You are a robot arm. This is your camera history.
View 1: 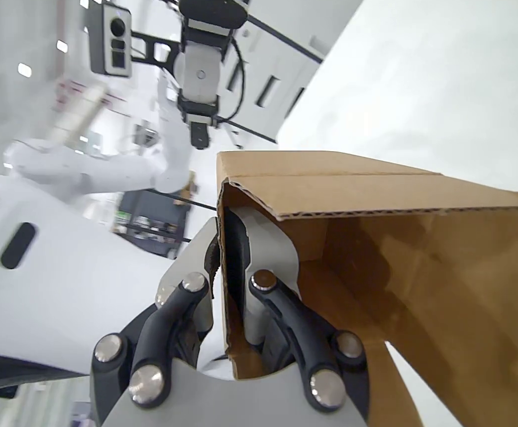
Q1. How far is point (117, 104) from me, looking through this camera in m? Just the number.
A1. 6.47

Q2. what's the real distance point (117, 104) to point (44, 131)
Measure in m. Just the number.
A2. 1.95

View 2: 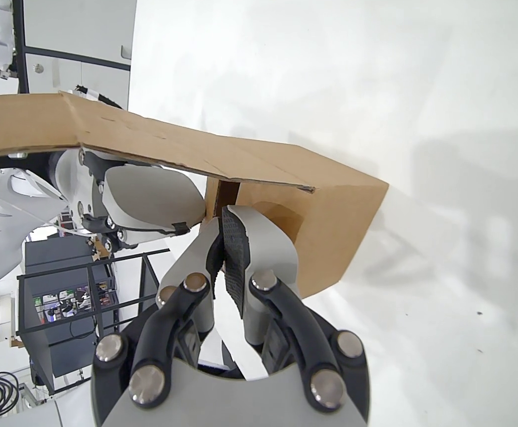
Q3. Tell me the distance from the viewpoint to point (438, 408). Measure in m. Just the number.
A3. 0.14

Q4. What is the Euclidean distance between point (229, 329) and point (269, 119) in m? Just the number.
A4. 0.26

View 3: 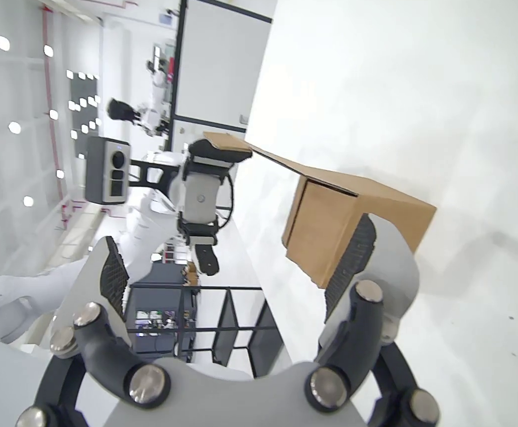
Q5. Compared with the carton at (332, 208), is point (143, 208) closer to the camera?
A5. No.

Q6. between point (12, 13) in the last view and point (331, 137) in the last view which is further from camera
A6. point (12, 13) in the last view

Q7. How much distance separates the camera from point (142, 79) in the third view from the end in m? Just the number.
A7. 6.50

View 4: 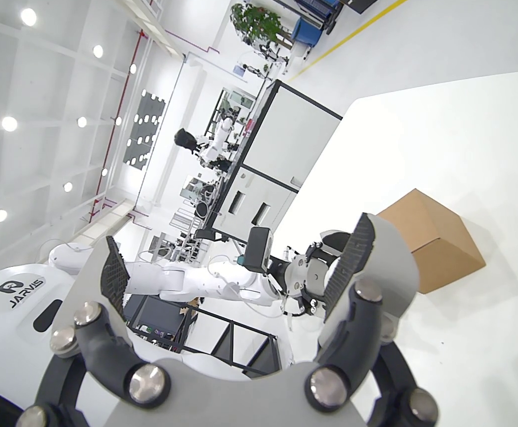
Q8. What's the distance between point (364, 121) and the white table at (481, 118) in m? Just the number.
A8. 0.33

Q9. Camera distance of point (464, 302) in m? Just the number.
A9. 0.27

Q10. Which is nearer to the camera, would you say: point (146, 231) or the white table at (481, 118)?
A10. white table at (481, 118)

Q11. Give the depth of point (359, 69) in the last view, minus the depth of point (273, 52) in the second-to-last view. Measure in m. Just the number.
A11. 2.07

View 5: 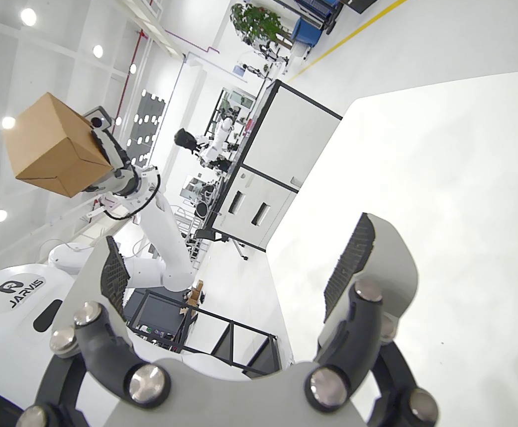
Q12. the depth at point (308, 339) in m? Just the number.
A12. 0.48

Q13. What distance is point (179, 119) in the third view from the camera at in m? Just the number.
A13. 0.84

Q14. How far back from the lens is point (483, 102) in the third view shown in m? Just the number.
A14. 0.16

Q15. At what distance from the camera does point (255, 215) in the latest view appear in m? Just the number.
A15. 1.18

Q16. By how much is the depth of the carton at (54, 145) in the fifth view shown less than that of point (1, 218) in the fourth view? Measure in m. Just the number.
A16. 3.17

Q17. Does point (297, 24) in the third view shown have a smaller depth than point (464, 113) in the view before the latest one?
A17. No.

